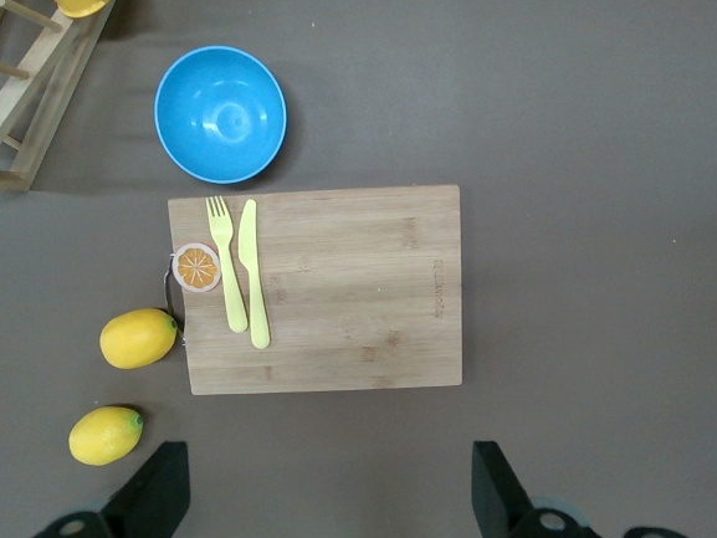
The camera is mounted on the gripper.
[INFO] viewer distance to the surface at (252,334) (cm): 56.7
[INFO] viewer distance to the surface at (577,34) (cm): 51.7
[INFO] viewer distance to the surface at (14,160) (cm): 54.7
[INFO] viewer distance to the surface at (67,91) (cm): 52.4
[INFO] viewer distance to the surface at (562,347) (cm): 58.1
